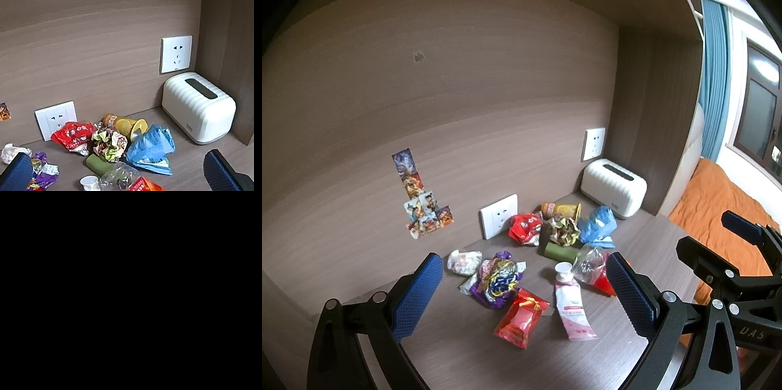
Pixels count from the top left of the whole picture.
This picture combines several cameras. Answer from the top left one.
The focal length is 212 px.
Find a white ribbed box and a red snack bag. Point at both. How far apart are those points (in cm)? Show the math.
White ribbed box: pixel (198, 111), depth ~ 40.6 cm
Red snack bag: pixel (72, 135), depth ~ 41.3 cm
Offset across the image ~ 25.8 cm
Depth offset = 41.3 - 40.6 = 0.7 cm
Distance = sqrt(offset across the image**2 + depth offset**2) = sqrt(25.8**2 + 0.7**2) = 25.8 cm
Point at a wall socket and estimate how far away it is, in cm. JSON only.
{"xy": [176, 54], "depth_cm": 48.3}
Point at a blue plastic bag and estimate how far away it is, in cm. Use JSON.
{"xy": [153, 149], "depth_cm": 35.9}
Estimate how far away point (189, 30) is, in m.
0.473
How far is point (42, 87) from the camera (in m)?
0.406
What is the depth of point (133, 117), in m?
0.523
